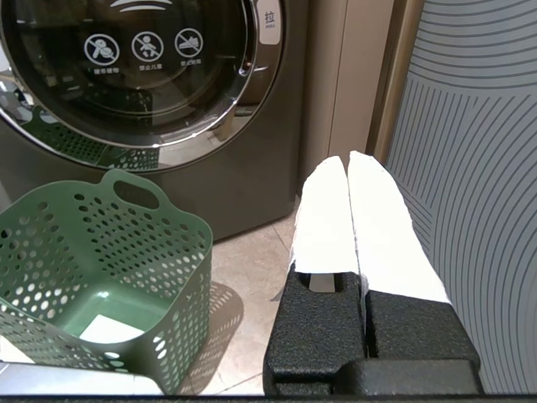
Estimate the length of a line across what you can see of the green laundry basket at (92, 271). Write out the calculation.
Real size ≈ 45.5 cm
Endpoints: (7, 208), (199, 350)
Size in pixels = √((199 − 7)² + (350 − 208)²) = 239 px
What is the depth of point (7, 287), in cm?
75.0
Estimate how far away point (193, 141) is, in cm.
85.8
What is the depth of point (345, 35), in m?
0.880
